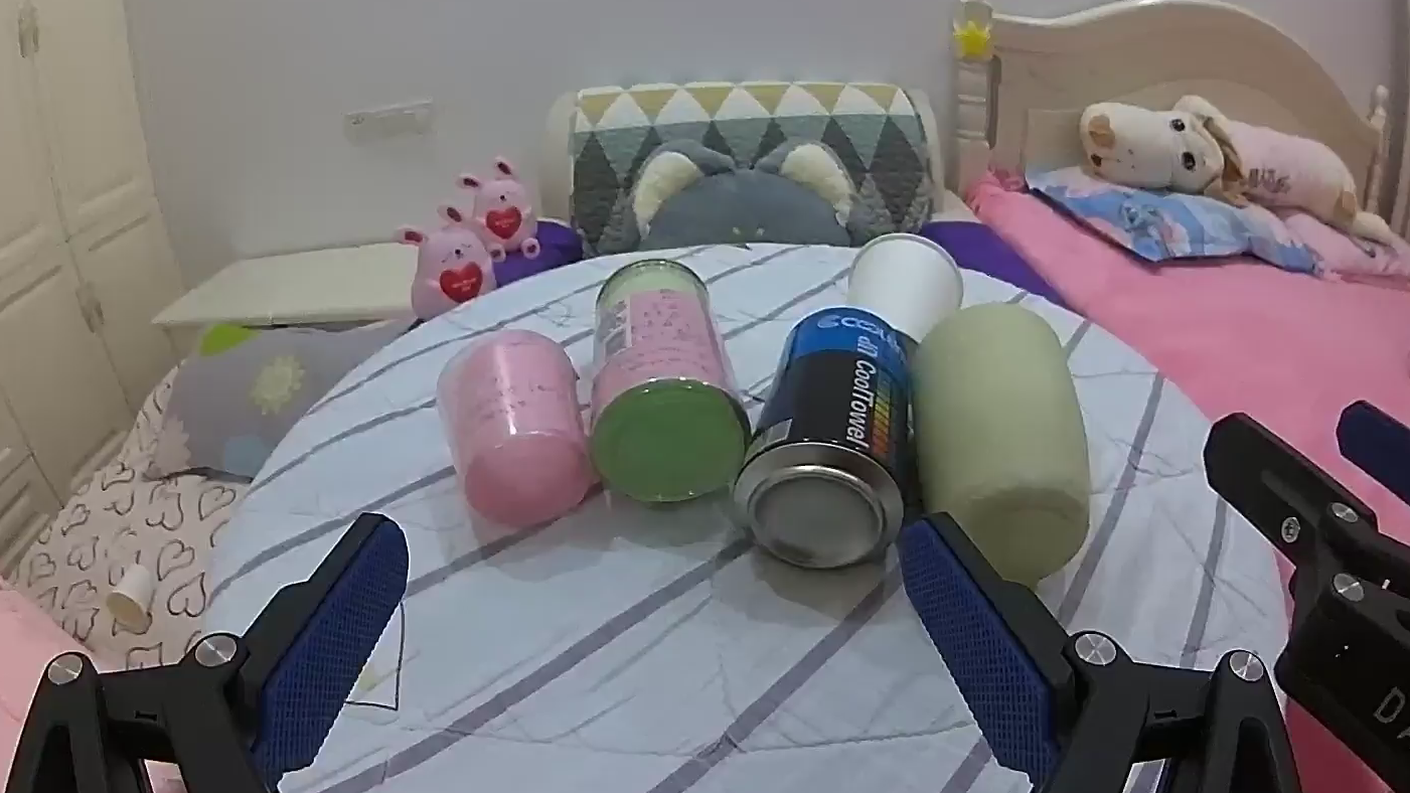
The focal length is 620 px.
**Question:** which way does the white paper cup at (907, 282) need to move to get to the pink cup at (510, 409)? left or right?
a. left
b. right
**Answer:** a

**Question:** Quick one: is the striped cloth at (661, 759) farther from the lens than the grey plush bear at (694, 195), or closer?
a. closer
b. farther
**Answer:** a

**Question:** Is the white paper cup at (907, 282) found to the left or right of the grey plush bear at (694, 195) in this wrist-cam image?
a. right
b. left
**Answer:** a

**Question:** Does the striped cloth at (661, 759) appear to the left or to the right of the white paper cup at (907, 282) in the frame?
a. right
b. left
**Answer:** b

**Question:** Based on the photo, is the pink cup at (510, 409) narrow enough to grip with fingers that open to 0.03 metres?
a. No
b. Yes
**Answer:** a

**Question:** I need the image direction: is the white paper cup at (907, 282) up or down from the pink cup at (510, 409) in this shot?
a. up
b. down
**Answer:** a

**Question:** As the frame is displayed, does the pink cup at (510, 409) sit down or up from the striped cloth at (661, 759)?
a. down
b. up
**Answer:** b

**Question:** The grey plush bear at (694, 195) doesn't move, so does the white paper cup at (907, 282) have to travel farther from the camera or closer to the camera to get to it?
a. closer
b. farther
**Answer:** b

